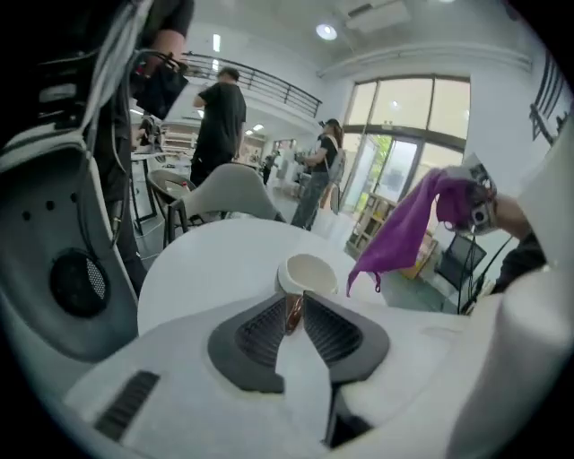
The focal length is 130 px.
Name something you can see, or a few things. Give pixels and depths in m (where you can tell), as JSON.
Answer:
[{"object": "cloth", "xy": [404, 234]}, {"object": "tabletop", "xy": [225, 261], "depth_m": 0.272}]

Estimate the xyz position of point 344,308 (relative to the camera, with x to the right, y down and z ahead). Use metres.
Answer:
(0.032, 0.051, 0.073)

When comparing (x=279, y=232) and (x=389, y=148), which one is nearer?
(x=279, y=232)

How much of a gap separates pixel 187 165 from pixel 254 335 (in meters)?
4.94

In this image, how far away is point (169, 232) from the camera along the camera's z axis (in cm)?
47.0

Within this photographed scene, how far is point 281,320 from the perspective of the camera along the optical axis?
0.308ft

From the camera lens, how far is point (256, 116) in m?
3.60

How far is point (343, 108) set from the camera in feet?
11.14

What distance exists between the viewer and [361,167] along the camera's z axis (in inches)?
146.49

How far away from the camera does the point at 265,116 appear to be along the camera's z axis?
3.64 meters

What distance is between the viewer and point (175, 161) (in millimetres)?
3094

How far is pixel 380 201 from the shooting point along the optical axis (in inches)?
87.68

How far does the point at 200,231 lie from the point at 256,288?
20.9 cm

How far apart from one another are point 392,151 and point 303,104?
3233 millimetres

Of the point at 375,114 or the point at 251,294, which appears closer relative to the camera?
the point at 251,294

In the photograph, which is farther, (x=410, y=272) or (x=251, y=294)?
(x=410, y=272)

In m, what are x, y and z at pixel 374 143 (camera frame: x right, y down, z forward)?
(2.446, -2.501, 3.331)

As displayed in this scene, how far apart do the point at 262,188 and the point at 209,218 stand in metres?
0.43
